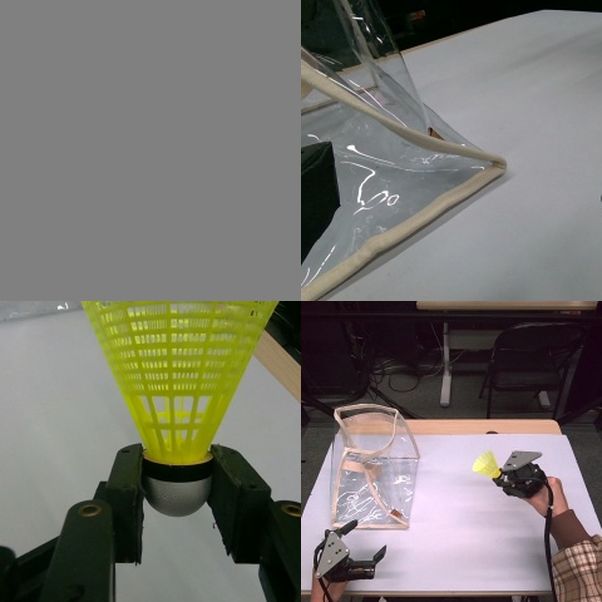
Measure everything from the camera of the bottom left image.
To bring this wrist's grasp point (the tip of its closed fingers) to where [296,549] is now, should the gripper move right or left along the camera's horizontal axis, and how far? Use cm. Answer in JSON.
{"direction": "right", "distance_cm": 1.9}

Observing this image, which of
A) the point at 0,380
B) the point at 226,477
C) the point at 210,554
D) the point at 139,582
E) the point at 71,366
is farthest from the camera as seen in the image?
the point at 71,366

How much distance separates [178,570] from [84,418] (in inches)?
5.67

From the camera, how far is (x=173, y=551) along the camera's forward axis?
203mm

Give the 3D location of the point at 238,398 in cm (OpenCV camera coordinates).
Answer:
(9.7, -5.8, 29.7)

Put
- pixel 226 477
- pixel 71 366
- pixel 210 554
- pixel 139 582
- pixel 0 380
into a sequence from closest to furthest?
1. pixel 226 477
2. pixel 139 582
3. pixel 210 554
4. pixel 0 380
5. pixel 71 366

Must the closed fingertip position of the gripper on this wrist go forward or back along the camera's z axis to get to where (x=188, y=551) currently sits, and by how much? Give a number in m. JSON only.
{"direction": "forward", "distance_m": 0.093}

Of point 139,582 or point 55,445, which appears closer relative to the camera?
point 139,582

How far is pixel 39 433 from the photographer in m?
0.22

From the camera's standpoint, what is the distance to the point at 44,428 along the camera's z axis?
22.3 cm

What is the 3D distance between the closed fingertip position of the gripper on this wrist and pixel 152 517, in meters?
0.11

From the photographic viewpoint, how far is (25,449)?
0.691 feet

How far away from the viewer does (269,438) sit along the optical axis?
28.1 cm

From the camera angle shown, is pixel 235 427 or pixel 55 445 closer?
pixel 55 445

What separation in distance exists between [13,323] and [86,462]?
0.542 feet

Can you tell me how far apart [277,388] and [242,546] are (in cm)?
29.5

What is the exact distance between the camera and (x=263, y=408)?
30.0cm

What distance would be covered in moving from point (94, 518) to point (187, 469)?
0.03 metres

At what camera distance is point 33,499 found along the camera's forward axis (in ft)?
0.64

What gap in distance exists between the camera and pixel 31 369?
0.25m

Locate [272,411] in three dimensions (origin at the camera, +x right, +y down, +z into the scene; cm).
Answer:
(13.6, -4.4, 30.1)

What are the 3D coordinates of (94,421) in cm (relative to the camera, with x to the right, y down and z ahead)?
(-4.8, -2.6, 23.8)

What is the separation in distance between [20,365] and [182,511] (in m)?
0.23

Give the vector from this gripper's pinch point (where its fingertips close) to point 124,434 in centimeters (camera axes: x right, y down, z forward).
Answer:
(-3.3, -2.1, 12.6)

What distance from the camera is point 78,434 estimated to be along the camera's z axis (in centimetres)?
22.8

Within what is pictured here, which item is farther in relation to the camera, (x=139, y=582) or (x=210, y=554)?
(x=210, y=554)
